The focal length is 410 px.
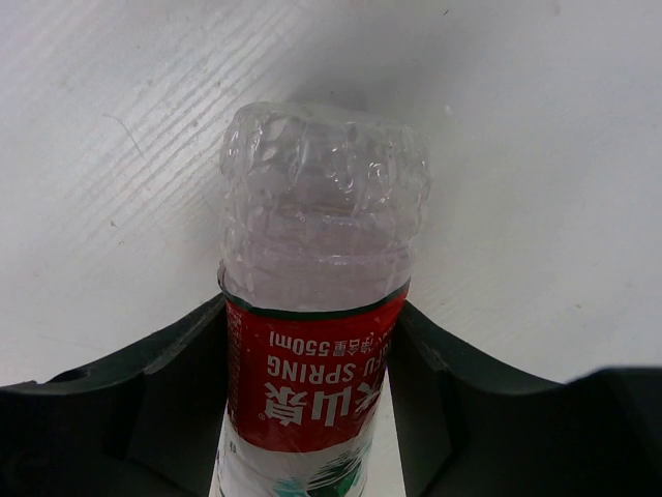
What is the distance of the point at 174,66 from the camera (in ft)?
0.462

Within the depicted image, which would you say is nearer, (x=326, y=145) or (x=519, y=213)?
(x=326, y=145)

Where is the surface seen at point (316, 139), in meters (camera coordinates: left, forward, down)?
(0.003, 0.114, -0.033)

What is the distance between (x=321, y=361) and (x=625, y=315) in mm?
177

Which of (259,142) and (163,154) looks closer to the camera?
(259,142)

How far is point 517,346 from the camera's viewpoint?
20.1cm

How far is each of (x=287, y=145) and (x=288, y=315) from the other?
0.047 m

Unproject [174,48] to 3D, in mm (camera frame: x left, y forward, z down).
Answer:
(53, 139, -72)

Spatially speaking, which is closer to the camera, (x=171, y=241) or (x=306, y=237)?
(x=306, y=237)

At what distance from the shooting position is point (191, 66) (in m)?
0.141

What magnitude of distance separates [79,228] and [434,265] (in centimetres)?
14.8

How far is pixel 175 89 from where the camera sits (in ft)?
0.470

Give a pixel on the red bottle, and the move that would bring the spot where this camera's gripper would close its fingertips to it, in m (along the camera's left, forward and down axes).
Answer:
[311,399], offset (-0.001, -0.036, 0.024)

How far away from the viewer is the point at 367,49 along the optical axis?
145 millimetres

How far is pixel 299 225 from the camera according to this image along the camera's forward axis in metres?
0.108

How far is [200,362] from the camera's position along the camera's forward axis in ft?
0.334

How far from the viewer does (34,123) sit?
143 mm

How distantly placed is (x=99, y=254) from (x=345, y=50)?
0.408 ft
